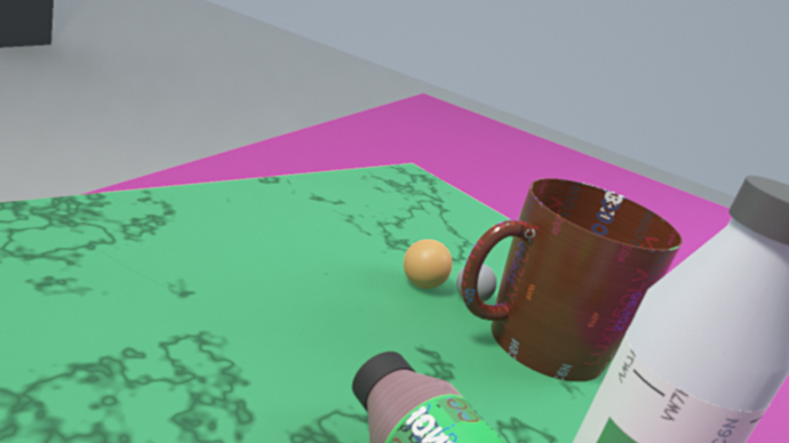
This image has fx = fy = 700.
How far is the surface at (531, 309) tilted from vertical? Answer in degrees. 6 deg
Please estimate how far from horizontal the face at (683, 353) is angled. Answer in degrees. 90 deg
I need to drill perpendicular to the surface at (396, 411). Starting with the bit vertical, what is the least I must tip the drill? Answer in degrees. 52 deg
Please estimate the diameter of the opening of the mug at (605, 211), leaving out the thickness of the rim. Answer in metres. 0.093 m
